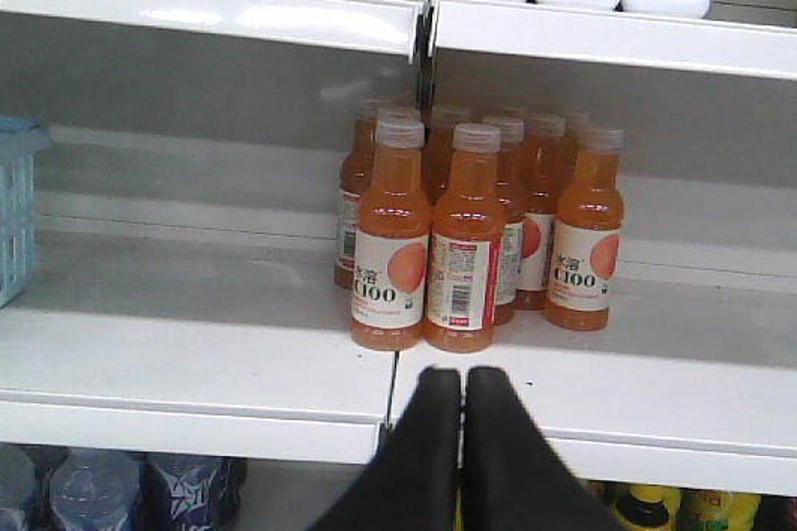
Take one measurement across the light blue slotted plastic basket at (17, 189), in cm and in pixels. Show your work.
True span ≈ 15.5 cm
Endpoints: (17, 117), (17, 293)
Span in the image = 293 - 117 = 176 px
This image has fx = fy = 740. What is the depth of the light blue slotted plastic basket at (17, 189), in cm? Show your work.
Distance = focal length · true span / span in the image = 740 · 15.5 / 176 = 65.2 cm
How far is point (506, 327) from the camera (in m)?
0.716
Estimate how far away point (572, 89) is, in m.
0.824
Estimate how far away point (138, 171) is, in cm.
83.5
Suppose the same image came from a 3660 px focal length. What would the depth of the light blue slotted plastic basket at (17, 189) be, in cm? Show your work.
Distance = focal length · true span / span in the image = 3660 · 15.5 / 176 = 322.3 cm
